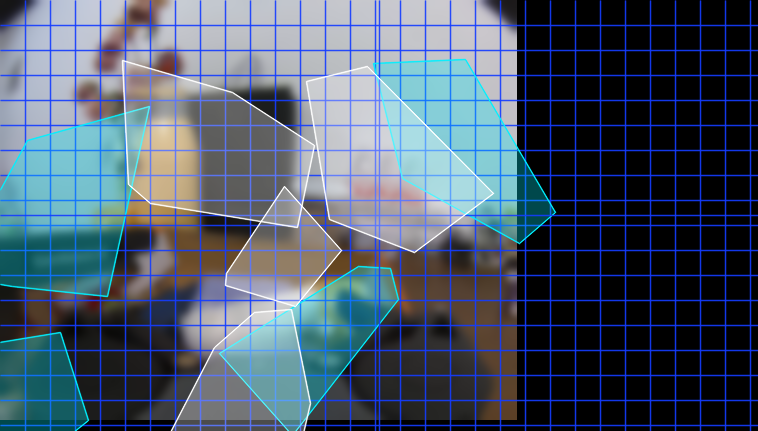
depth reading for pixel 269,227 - 20.1 inches
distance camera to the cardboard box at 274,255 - 13.0 inches
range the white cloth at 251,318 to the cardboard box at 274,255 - 6.4 inches
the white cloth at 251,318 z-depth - 6.9 inches
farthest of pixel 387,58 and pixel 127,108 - Pixel 387,58
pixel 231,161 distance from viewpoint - 19.6 inches
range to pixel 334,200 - 17.2 inches
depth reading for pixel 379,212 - 19.7 inches
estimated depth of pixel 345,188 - 18.6 inches
